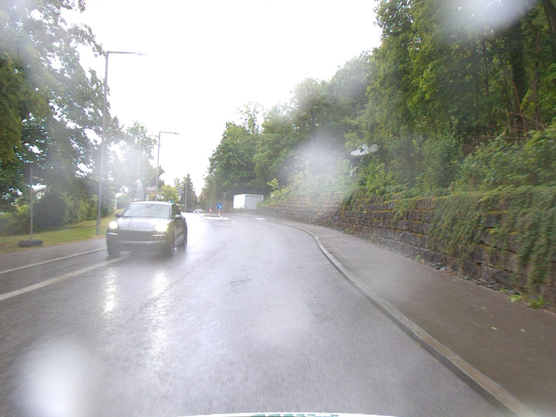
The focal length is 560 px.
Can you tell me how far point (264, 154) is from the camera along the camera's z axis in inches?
3113

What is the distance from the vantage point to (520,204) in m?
10.6

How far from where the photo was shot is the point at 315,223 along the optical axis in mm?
50101

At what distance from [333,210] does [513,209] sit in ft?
110

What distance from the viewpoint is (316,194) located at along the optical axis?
5248cm

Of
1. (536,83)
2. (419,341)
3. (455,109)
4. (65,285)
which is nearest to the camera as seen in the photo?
(419,341)

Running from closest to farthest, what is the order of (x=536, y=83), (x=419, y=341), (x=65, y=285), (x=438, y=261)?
1. (x=419, y=341)
2. (x=65, y=285)
3. (x=438, y=261)
4. (x=536, y=83)

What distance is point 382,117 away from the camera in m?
33.4

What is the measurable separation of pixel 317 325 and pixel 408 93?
1002 inches

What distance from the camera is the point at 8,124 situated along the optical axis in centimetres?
1556

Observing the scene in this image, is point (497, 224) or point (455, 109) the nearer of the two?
point (497, 224)

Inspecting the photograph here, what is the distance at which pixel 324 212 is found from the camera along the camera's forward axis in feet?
154

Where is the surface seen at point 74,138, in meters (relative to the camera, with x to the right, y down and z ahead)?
(-12.30, -4.05, 33.65)

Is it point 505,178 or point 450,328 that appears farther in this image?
point 505,178

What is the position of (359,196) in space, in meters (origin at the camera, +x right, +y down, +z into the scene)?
(5.10, -0.73, 35.38)

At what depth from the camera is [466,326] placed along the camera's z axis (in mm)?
7300

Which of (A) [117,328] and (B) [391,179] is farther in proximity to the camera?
(B) [391,179]

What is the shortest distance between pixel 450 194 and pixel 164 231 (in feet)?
28.2

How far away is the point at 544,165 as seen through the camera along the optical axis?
11088 millimetres

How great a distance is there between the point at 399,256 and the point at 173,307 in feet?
36.5

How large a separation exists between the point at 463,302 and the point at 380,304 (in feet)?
4.86

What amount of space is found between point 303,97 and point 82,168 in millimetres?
49504

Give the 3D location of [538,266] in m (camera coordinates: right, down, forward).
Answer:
(4.27, 0.90, 9.32)
